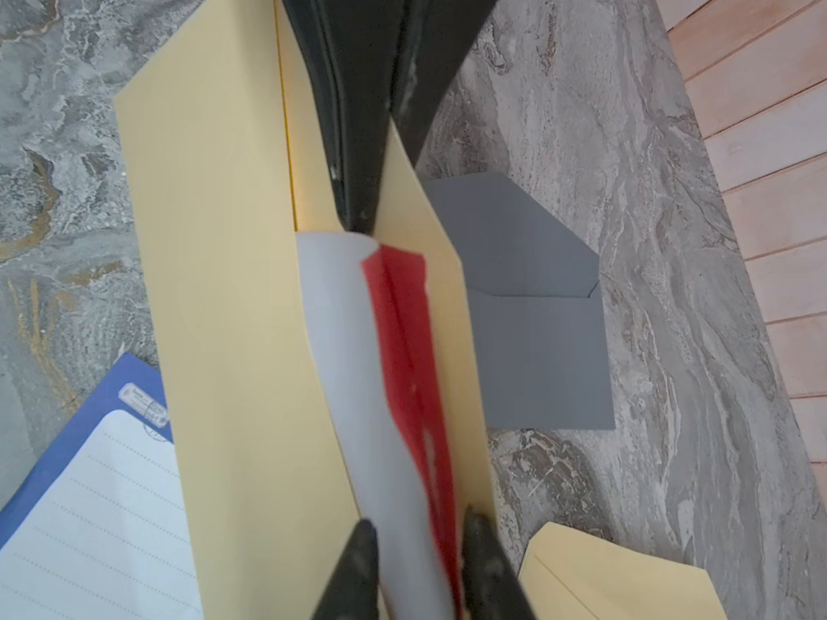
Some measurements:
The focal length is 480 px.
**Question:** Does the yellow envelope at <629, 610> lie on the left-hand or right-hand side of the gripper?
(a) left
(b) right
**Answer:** (b) right

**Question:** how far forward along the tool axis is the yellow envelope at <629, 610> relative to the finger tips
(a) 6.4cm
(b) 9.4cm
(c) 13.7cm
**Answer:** (c) 13.7cm

